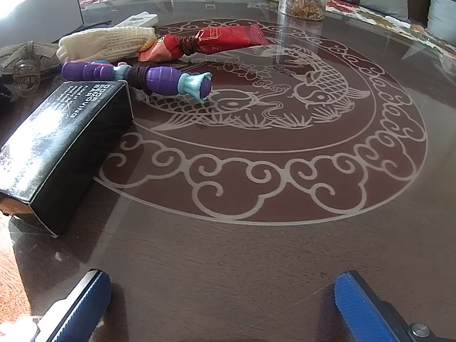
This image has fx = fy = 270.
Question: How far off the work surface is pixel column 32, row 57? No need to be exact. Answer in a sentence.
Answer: It's 37 mm up.

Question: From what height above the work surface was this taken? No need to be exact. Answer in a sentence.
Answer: The camera is at 114 mm.

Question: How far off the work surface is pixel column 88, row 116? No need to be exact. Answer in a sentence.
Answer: It's 34 mm up.

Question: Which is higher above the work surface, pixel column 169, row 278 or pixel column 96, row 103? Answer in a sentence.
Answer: Pixel column 96, row 103 is higher.

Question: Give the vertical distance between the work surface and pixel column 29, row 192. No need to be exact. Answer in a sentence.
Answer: It's 35 mm up.

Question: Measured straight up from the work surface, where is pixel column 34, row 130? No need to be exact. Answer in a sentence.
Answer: It's 35 mm up.

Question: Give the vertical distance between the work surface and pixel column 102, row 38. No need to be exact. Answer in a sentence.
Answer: It's 37 mm up.

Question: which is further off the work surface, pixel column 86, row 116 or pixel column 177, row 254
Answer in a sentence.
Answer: Pixel column 86, row 116 is higher.

